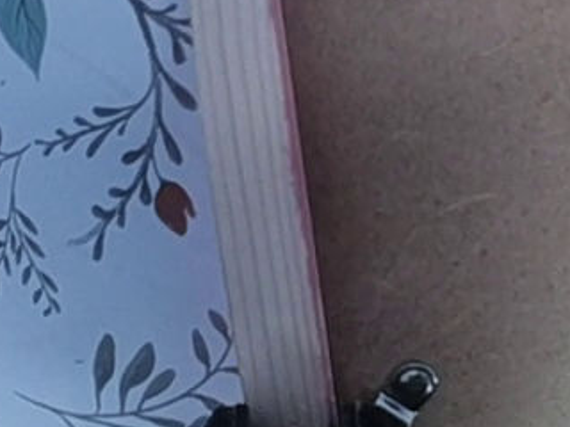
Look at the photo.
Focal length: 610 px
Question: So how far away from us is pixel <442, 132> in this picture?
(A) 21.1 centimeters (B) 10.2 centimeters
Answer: B

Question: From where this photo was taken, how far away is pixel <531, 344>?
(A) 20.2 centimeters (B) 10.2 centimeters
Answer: B

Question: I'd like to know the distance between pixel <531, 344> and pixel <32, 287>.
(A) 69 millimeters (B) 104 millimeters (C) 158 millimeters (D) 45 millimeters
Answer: B

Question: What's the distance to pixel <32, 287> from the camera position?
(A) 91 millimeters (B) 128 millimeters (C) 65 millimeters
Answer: B

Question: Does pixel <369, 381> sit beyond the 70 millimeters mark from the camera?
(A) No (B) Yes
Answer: B

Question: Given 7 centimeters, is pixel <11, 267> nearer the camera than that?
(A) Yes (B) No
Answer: B

